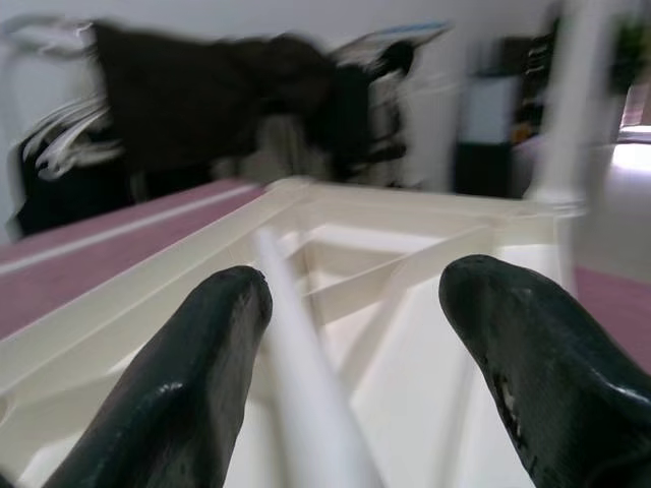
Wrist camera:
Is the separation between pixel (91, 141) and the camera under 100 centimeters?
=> Yes
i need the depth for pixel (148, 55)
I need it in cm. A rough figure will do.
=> 81 centimeters
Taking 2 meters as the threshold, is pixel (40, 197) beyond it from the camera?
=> No
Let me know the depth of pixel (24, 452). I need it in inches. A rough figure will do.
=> 8 inches
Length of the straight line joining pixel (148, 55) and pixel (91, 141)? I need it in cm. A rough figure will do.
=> 21 centimeters
